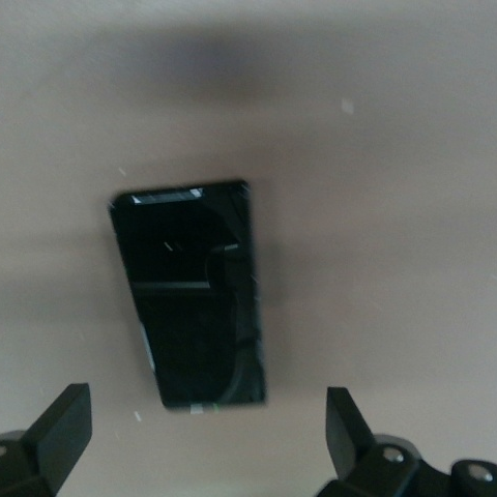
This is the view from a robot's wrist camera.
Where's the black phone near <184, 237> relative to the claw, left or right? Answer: left
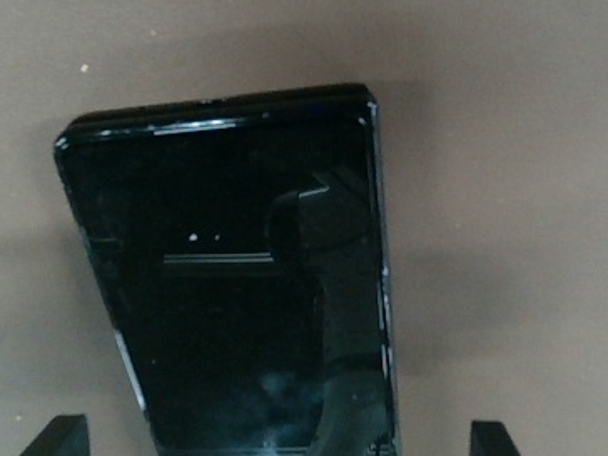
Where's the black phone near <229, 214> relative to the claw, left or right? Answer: left
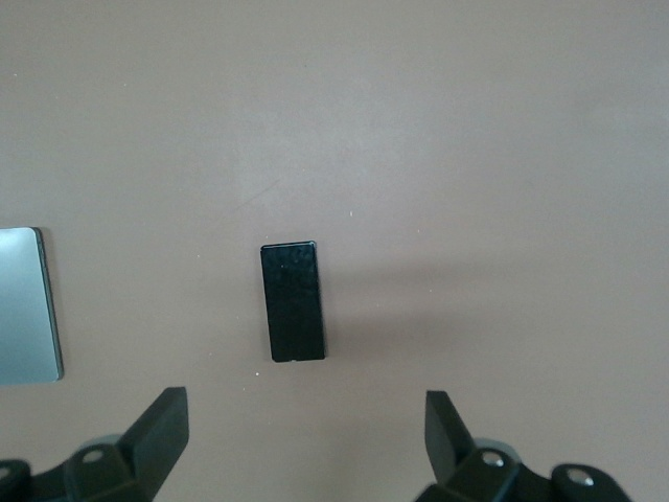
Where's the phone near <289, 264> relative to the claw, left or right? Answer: left
